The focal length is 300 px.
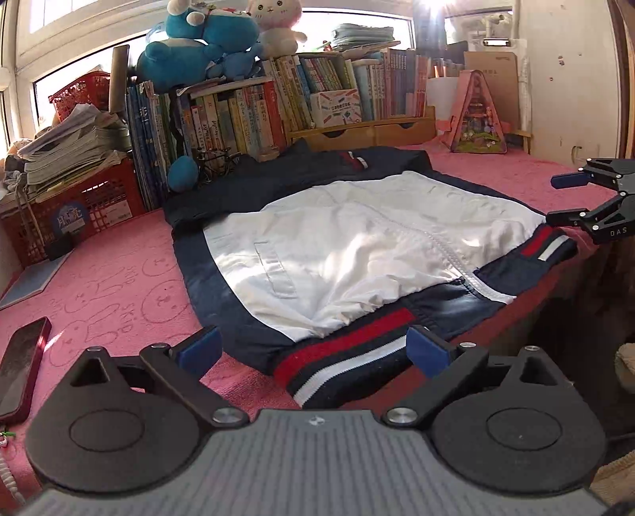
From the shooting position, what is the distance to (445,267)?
0.232 meters

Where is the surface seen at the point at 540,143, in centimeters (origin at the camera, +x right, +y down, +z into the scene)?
(67.4, -34.3, 65.5)

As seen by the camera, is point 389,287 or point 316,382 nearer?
point 316,382

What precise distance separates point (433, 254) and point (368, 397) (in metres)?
0.145

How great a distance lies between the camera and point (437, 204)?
38.0 cm

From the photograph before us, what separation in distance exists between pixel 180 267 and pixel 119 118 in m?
0.440

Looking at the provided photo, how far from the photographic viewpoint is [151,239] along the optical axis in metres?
0.437

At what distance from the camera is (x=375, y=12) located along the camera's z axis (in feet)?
2.540

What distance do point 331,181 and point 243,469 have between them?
471mm

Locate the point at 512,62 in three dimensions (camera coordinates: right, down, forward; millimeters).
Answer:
(595, -588, 603)

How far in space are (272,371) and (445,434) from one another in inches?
5.33

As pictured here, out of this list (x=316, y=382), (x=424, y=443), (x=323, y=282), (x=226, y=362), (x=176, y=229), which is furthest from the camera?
(x=176, y=229)

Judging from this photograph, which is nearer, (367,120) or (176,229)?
(176,229)

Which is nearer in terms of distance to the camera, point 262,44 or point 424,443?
point 424,443

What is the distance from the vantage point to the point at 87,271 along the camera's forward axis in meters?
0.375

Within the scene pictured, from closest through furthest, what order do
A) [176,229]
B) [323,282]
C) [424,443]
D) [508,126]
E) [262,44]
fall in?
[424,443] → [323,282] → [176,229] → [262,44] → [508,126]

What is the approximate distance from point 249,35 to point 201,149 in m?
0.306

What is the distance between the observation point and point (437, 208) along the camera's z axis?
370mm

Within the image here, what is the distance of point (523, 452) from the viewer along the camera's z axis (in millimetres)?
38

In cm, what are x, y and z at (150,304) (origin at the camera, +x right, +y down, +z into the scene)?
(-17.6, 5.0, 27.8)

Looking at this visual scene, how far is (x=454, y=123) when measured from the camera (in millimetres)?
705

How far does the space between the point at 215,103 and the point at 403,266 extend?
0.598m

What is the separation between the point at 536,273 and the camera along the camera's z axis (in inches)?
8.20
